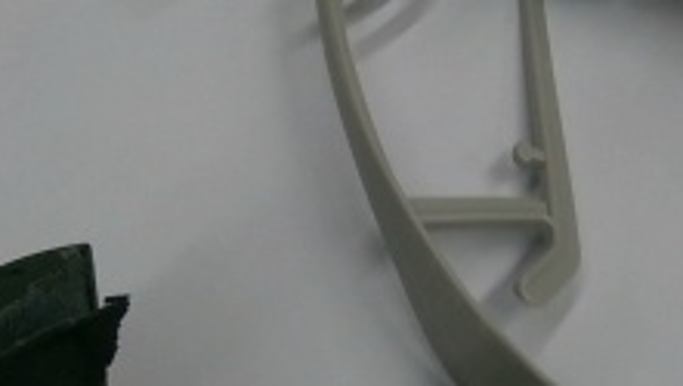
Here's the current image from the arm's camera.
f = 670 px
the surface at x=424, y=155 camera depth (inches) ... 9
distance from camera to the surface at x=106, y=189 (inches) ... 8
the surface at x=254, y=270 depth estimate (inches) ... 8
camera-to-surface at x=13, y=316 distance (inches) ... 3
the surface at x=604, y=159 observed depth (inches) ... 9
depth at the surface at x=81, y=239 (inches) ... 8
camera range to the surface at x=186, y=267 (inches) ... 8
